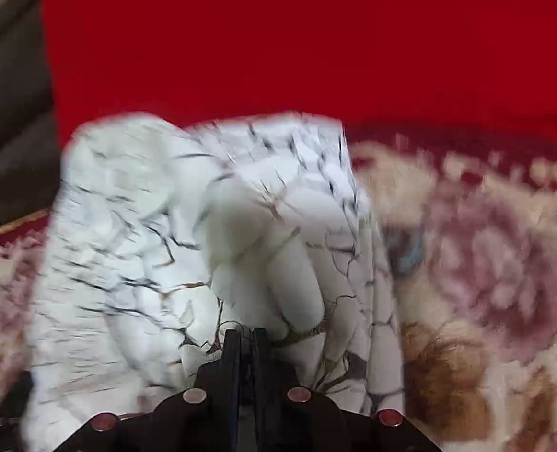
Measured in 3D, the distance from the spot at column 423, row 303 to the spot at column 110, row 341 is 18.6 centimeters.
Measured in 3D, the distance from the spot at column 376, row 203 to the spot at column 291, row 348 is 15.2 centimeters.
Measured in 3D, the distance from the spot at column 207, row 65 to the spot at column 269, row 257 is 28.1 centimeters.
The distance from the camera to the spot at column 207, row 65 comes out to 30.0 centimeters.
In this image, the depth of the spot at column 107, row 423 is roughly 5.4 centimeters.
The spot at column 423, row 303 appears at a camera distance of 16.5 centimeters.
